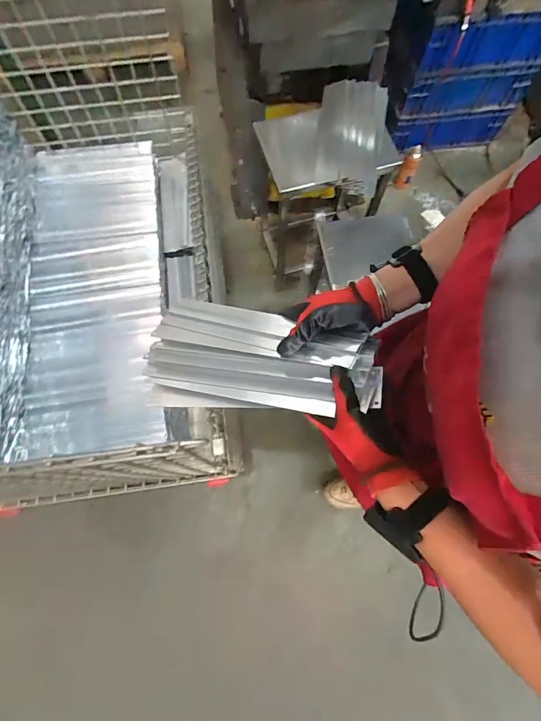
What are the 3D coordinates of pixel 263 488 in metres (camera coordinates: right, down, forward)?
(-0.022, 0.417, 1.292)

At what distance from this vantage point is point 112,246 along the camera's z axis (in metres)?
1.109

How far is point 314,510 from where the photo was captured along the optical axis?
130.1cm

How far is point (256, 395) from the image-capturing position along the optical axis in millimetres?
507

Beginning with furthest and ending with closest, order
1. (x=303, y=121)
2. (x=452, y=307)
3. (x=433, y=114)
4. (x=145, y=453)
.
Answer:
(x=433, y=114)
(x=303, y=121)
(x=145, y=453)
(x=452, y=307)

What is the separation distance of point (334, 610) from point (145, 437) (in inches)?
32.75

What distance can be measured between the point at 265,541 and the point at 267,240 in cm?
104.0

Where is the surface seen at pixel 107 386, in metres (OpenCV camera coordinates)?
(-0.389, 0.063, 0.955)

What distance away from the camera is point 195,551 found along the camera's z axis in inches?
48.70

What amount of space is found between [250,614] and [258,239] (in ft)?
4.189

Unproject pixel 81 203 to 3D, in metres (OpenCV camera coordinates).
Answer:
(-0.536, -0.447, 1.142)

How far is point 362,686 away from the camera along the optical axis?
3.769ft

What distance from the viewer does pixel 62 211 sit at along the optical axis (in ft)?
3.696

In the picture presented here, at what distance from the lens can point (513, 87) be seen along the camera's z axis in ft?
4.558

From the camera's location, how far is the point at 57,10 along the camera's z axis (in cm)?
88.2

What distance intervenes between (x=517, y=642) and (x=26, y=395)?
3.282ft

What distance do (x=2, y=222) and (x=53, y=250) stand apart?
0.143 meters

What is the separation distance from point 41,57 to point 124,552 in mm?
1314

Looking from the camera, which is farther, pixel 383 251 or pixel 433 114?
pixel 433 114

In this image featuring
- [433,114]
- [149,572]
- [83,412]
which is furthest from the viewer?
[433,114]

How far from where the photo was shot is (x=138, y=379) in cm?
96.4

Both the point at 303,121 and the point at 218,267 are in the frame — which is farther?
the point at 218,267
